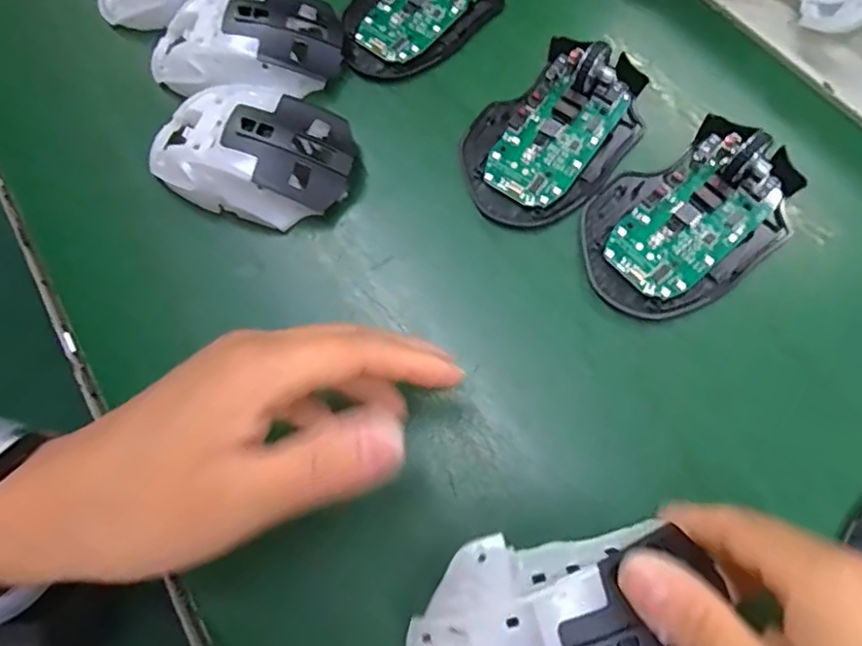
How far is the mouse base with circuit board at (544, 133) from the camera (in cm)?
30.5
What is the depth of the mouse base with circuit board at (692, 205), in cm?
28.2
